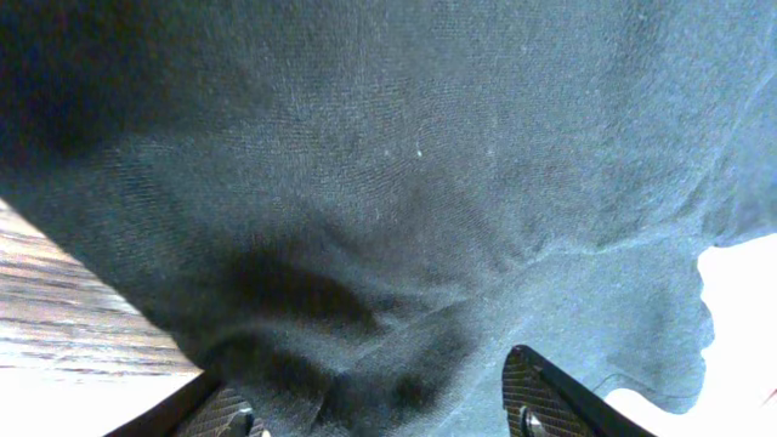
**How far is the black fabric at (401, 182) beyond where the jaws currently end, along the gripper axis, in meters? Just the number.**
0.020

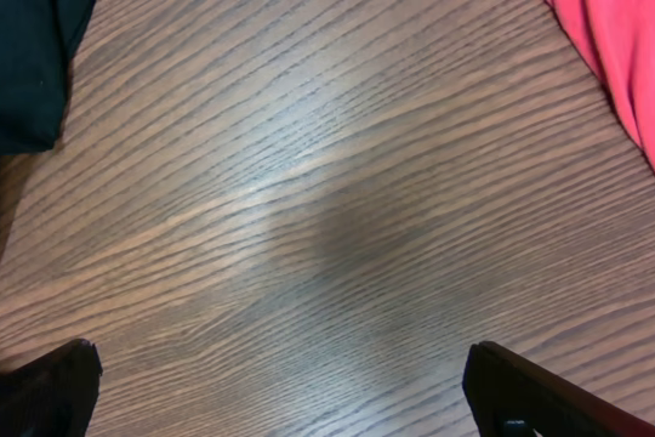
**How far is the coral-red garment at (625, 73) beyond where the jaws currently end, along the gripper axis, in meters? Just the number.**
0.159

